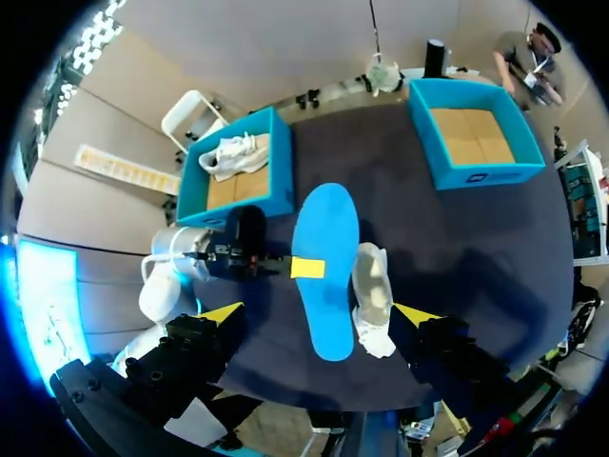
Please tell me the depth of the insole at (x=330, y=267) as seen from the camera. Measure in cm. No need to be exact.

25cm

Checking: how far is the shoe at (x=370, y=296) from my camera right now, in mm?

398mm

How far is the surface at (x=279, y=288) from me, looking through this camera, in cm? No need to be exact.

56cm

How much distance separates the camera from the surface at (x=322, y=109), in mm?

1529mm

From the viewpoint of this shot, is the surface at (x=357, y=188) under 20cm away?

no

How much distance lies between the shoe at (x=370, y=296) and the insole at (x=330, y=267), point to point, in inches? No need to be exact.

8in

